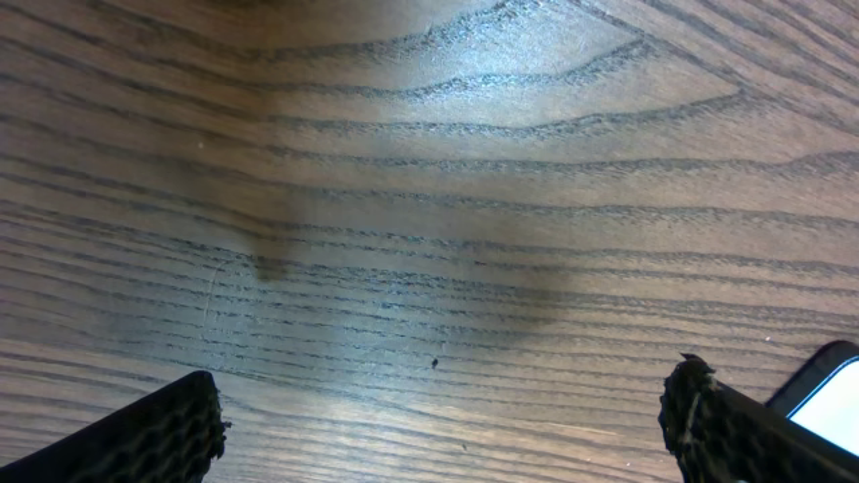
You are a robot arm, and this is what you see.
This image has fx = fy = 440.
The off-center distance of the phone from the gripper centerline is 14 centimetres right.
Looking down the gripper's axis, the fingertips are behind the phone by 5 centimetres.
